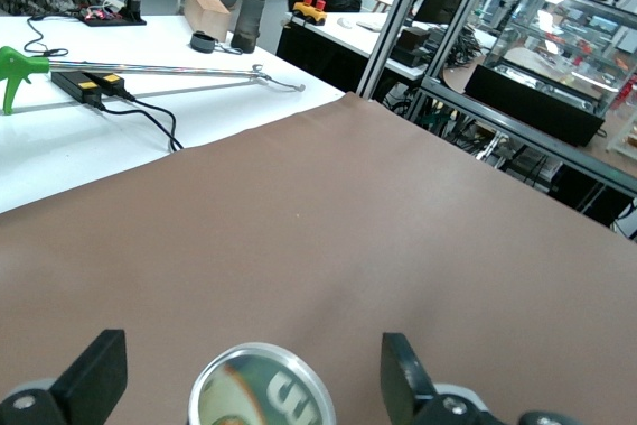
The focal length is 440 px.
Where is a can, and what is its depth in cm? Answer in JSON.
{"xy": [260, 405], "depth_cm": 27.0}
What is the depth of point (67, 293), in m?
0.484
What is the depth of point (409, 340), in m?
0.579
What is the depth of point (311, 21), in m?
2.039
